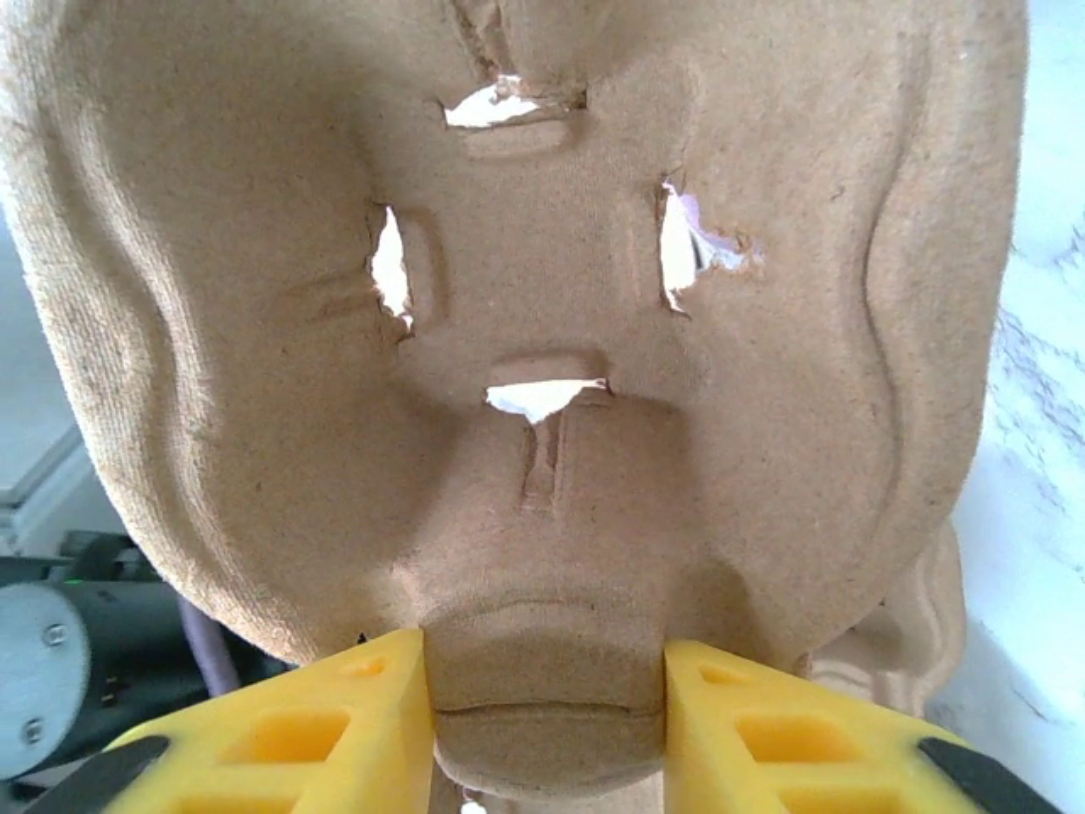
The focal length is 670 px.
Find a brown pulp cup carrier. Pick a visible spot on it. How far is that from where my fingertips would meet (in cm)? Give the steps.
Where the fingertips would meet: pixel (546, 670), depth ≈ 9.3 cm
Brown pulp cup carrier: pixel (543, 338), depth ≈ 11.4 cm
Forward = object depth - fingertip depth = 11.4 - 9.3 = 2.1 cm
Right of the fingertips ≈ 0.0 cm
Down from the fingertips ≈ -4.9 cm
Total distance = √(forward² + right² + down²) = √(2.1² + 0.0² + (-4.9)²) = 5.3 cm
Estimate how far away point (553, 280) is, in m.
0.110
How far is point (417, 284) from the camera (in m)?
0.110
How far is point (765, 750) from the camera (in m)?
0.071
